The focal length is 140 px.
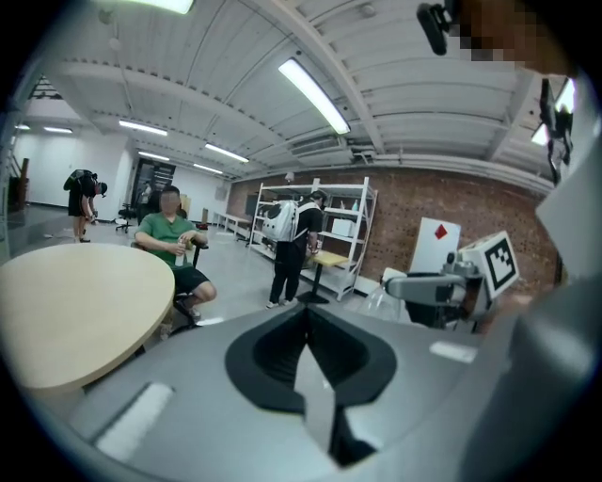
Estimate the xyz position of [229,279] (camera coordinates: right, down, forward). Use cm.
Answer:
(-114.3, 65.4, 204.4)

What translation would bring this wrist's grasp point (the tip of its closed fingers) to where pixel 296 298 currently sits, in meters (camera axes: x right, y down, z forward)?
(-0.089, 0.817, 1.804)

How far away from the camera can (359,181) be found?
2619 millimetres

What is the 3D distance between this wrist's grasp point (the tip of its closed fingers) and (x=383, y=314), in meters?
0.106

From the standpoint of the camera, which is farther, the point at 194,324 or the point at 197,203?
the point at 197,203

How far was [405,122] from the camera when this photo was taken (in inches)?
55.84

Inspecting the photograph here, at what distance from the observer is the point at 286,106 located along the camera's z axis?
1738mm

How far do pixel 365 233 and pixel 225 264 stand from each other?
273.3 centimetres

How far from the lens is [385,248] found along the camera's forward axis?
225.9 cm

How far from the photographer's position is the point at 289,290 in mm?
1587

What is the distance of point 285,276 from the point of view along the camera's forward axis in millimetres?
1597

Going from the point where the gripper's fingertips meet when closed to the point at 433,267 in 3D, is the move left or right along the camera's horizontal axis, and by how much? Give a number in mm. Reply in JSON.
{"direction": "right", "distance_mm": 1566}

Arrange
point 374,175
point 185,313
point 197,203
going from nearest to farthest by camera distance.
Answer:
point 185,313
point 374,175
point 197,203

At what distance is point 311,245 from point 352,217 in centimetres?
140.3

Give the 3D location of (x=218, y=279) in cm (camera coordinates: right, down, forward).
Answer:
(-129.3, 64.0, 195.6)

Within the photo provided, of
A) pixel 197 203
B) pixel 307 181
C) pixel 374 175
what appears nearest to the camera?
pixel 374 175

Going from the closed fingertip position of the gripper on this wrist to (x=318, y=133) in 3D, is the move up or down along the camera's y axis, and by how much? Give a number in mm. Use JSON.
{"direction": "up", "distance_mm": 1863}

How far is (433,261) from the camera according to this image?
1.337 metres

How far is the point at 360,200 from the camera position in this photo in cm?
258.5

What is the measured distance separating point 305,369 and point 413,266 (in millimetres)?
1646

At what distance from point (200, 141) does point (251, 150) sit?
4.835 feet

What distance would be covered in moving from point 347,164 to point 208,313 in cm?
335.0

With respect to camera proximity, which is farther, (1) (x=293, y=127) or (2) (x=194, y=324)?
(1) (x=293, y=127)

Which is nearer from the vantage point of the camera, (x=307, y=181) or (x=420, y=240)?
(x=420, y=240)

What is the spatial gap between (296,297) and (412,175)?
9.135ft

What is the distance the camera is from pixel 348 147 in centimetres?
228.1

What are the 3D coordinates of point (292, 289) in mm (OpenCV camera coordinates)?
(-121, 602, 1584)
